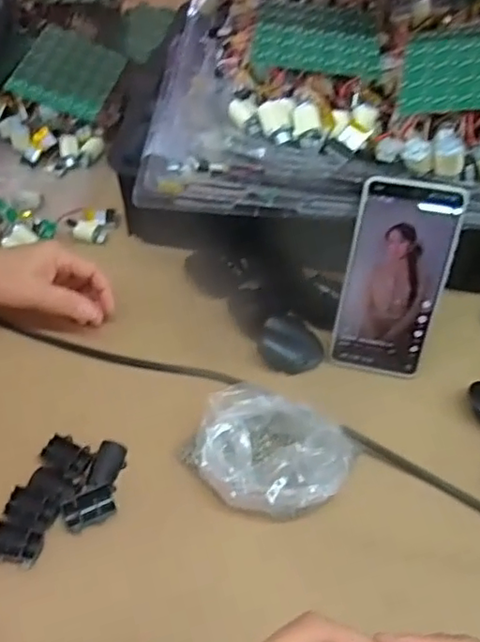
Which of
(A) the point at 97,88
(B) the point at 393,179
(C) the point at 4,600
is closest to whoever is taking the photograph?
(C) the point at 4,600

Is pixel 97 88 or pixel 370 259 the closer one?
pixel 370 259

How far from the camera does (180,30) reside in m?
0.66

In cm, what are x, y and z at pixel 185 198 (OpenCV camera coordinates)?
(-4.7, -10.3, 50.2)

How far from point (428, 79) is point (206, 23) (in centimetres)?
27.6

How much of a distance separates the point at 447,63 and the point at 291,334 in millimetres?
253

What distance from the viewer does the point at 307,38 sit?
512 millimetres

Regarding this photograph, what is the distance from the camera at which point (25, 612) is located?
39.7 cm

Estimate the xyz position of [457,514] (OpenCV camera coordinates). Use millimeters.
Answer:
(159, 142, 443)

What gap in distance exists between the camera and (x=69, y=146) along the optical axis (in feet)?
2.25

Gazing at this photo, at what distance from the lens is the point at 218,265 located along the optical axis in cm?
59.8

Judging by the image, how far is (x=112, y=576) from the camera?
41.8cm

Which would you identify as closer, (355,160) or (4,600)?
(4,600)

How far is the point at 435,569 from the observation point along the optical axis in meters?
0.42

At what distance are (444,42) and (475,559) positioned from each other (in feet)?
1.34

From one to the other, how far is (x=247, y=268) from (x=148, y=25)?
16.18 inches

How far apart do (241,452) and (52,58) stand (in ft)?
1.78

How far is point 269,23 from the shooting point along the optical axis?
0.53 metres

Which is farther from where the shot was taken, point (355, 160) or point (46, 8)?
point (46, 8)

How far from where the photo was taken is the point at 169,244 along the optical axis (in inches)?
24.24

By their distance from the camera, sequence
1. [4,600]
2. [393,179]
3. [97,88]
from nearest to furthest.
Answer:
[4,600] < [393,179] < [97,88]

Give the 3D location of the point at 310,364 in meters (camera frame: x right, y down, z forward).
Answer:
(0.063, 0.039, 0.533)

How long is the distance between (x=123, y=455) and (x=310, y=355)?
0.606 feet
